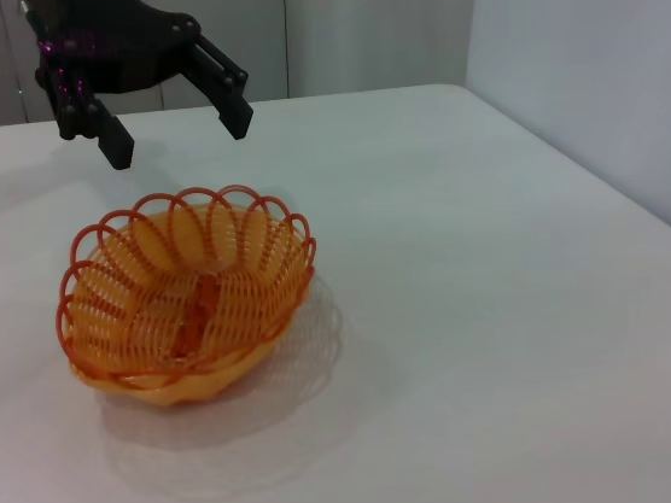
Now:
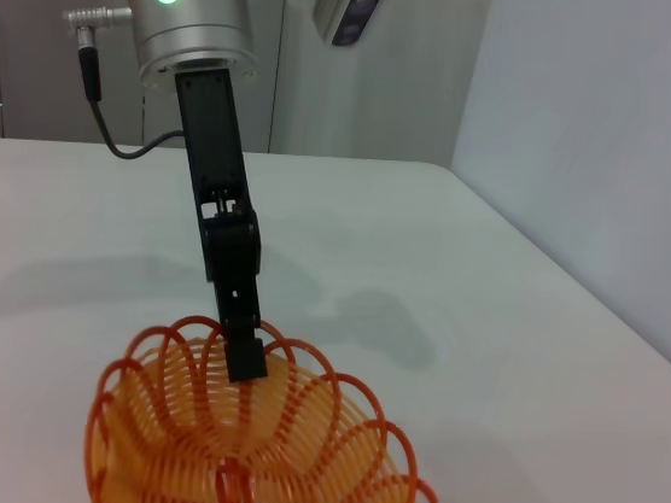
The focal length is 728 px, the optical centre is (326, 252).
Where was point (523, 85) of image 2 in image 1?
out of view
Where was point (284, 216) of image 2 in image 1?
[296, 160]
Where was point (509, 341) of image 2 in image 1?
[533, 253]
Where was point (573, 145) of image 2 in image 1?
[582, 43]
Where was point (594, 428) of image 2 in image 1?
[625, 326]
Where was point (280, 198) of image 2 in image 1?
[291, 143]
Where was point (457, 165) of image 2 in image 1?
[470, 83]
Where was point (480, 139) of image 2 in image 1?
[489, 52]
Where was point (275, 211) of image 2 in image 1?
[287, 157]
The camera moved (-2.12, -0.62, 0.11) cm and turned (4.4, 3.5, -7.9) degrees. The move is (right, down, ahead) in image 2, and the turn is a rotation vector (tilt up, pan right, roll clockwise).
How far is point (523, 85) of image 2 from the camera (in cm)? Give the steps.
In image 1: out of view, so can't triangulate
Depth ~ 74.9 cm
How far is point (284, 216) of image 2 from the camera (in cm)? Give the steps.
In image 1: (296, 160)
Lens distortion: small
Without the rotation = (296, 160) rotated by (-4.4, -3.5, 7.9) degrees = (261, 210)
Shift in x = 261 - 284 = -23 px
Pixels from centre = 261 - 326 = -65 px
Depth = (focal length * move right - pixels from centre * move ahead) / shift = (728 * (-2.12) - (-65) * 0.11) / (-23) = (-1543.36 - (-7.15)) / (-23) = -1536.21 / (-23) = 66.8 cm
